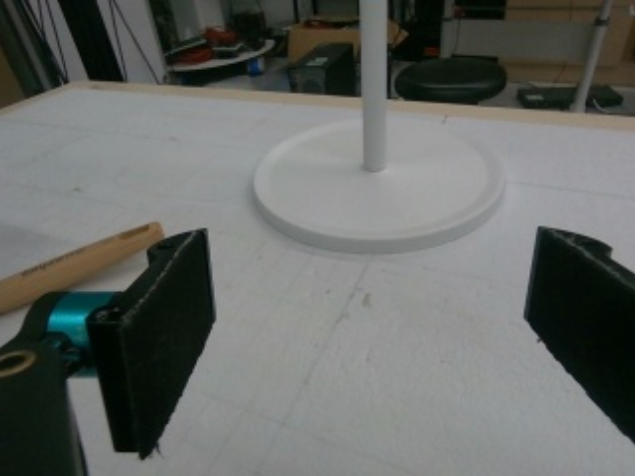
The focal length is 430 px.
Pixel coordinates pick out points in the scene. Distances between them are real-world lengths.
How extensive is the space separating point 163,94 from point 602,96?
2184 millimetres

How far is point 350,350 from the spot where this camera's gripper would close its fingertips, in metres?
0.129

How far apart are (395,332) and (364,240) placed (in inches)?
2.89

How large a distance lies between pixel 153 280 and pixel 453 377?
6.89 inches

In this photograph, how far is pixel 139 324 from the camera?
0.069 meters

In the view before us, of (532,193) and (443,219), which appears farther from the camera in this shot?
(532,193)

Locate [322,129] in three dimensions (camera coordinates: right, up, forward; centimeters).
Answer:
(0.5, 10.9, 43.6)

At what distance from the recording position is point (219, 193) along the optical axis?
375 millimetres

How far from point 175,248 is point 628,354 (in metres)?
0.084

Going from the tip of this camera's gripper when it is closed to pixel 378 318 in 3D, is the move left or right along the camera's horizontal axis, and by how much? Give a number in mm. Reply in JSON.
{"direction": "right", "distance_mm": 24}

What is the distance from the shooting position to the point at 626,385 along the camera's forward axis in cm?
7.1

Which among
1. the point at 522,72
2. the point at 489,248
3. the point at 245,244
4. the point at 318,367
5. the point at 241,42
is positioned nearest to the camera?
the point at 318,367

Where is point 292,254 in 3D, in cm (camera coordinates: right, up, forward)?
(-1.7, -1.2, 29.9)

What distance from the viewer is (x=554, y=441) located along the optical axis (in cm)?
18.1

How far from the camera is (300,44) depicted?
2.775 m

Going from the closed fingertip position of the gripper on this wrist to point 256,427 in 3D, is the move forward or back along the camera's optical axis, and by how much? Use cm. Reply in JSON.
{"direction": "forward", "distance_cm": 8.7}

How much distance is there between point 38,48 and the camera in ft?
4.299

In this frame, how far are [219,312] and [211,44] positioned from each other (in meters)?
3.090

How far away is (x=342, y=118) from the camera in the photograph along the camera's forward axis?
0.488 metres

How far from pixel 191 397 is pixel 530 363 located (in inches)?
6.68

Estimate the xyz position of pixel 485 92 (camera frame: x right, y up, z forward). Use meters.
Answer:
(0.452, 0.394, 1.150)

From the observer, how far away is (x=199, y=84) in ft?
9.557

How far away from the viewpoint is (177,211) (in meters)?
0.359

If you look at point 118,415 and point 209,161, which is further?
point 209,161

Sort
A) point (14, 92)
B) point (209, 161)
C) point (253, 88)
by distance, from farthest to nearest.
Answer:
point (253, 88)
point (14, 92)
point (209, 161)

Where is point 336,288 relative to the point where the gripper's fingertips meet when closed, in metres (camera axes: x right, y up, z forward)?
(0.001, -0.025, 0.155)

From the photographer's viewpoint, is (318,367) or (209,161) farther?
(209,161)
